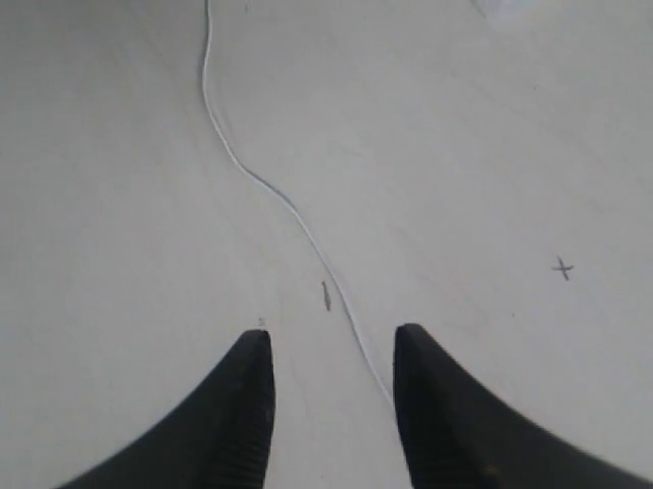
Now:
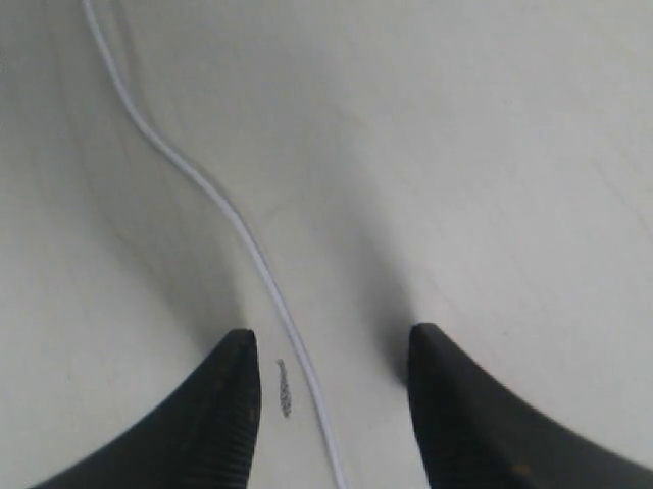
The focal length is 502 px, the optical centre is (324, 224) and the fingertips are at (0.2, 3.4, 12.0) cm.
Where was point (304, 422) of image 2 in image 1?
[338, 312]
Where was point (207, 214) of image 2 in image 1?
[279, 211]
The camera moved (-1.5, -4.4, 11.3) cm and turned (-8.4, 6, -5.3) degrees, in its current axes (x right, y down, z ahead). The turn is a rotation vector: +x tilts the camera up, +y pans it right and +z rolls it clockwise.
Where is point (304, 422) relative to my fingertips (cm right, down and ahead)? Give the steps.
Same point in image 1: (338, 312)
Lens distortion: small
Corrected for the turn = (338, 312) rotated by (8.4, -6, 5.3) degrees = (281, 236)
Disparity in y = 236 − 422 = -186 px
Pixels from centre = 236 − 224 = 12 px
Depth = (focal length × move down − pixels from centre × move ahead) ÷ disparity = (502 × (-4.4) − 12 × 11.3) ÷ (-186) = (-2208.8 − 135.6) ÷ (-186) = -2344.4 ÷ (-186) = 12.6 cm
Right of the camera = (x − centre x) × depth ÷ focal length = (304 − 324) × 12.6 ÷ 502 = -0.5 cm
Down from the camera = (y − centre y) × depth ÷ focal length = (422 − 224) × 12.6 ÷ 502 = 5.0 cm
Offset = (right, down, depth) − fingertips = (-0.5, 5.0, 12.6) − (0.2, 3.4, 12.0) = (-0.7, 1.6, 0.6) cm
Between the fingers? maybe
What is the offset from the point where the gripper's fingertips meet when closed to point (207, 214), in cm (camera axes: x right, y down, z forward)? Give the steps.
Same point in image 1: (279, 211)
Lens distortion: small
Corrected for the turn = (279, 211) rotated by (8.4, -6, 5.3) degrees = (229, 129)
Disparity in y = 129 − 214 = -85 px
Pixels from centre = 129 − 224 = -95 px
Depth = (focal length × move down − pixels from centre × move ahead) ÷ disparity = (502 × (-4.4) − (-95) × 11.3) ÷ (-85) = (-2208.8 − (-1073.5)) ÷ (-85) = -1135.3 ÷ (-85) = 13.4 cm
Right of the camera = (x − centre x) × depth ÷ focal length = (207 − 324) × 13.4 ÷ 502 = -3.1 cm
Down from the camera = (y − centre y) × depth ÷ focal length = (214 − 224) × 13.4 ÷ 502 = -0.3 cm
Offset = (right, down, depth) − fingertips = (-3.1, -0.3, 13.4) − (0.2, 3.4, 12.0) = (-3.3, -3.7, 1.4) cm
Between the fingers? no
